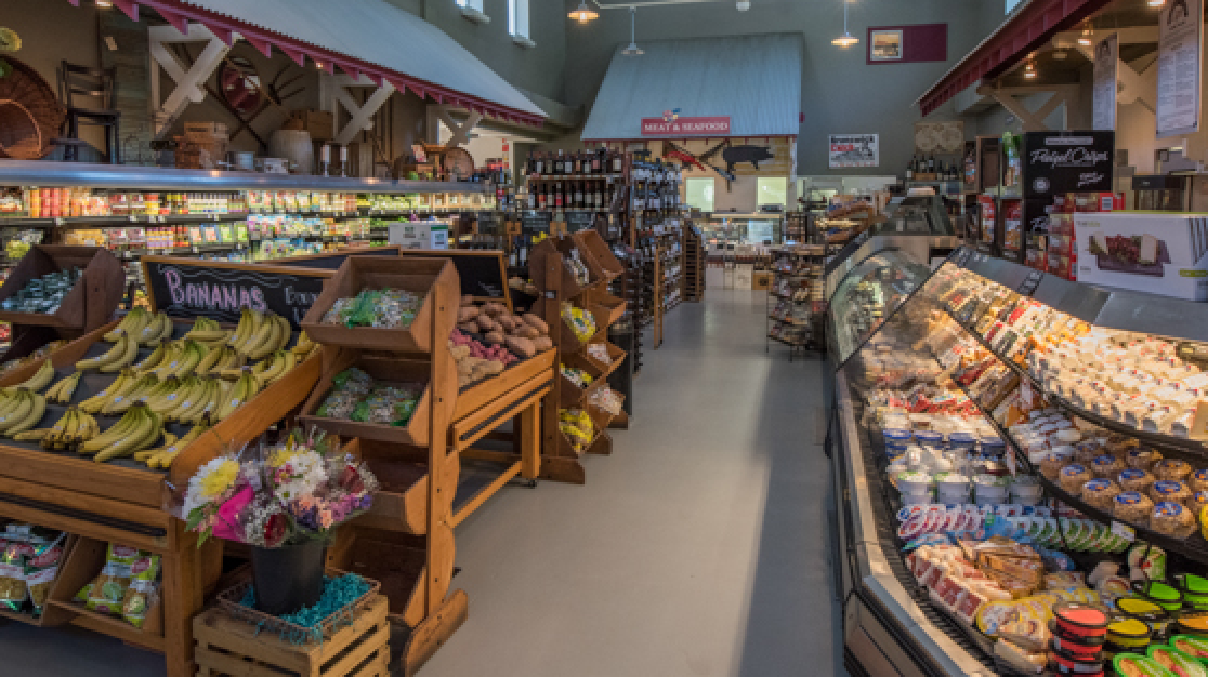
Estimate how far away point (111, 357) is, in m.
3.199
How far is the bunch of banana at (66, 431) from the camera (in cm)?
271.5
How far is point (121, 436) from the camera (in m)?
2.658
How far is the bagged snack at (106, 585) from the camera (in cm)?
264.6
